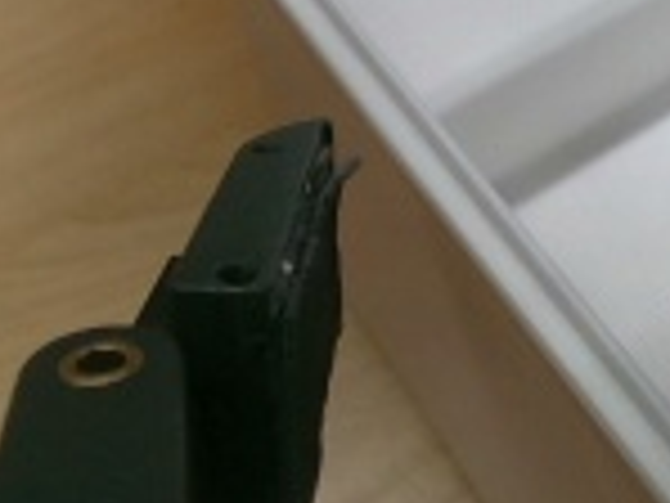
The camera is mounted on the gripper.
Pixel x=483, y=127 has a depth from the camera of 13.8cm.
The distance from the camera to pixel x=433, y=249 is 10.1cm.
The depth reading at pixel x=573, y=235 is 13.7cm.
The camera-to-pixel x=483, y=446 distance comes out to 17.8cm.
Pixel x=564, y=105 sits 14.2cm from the camera.
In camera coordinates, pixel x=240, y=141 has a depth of 26.4cm.
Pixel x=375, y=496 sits 21.9cm from the camera.
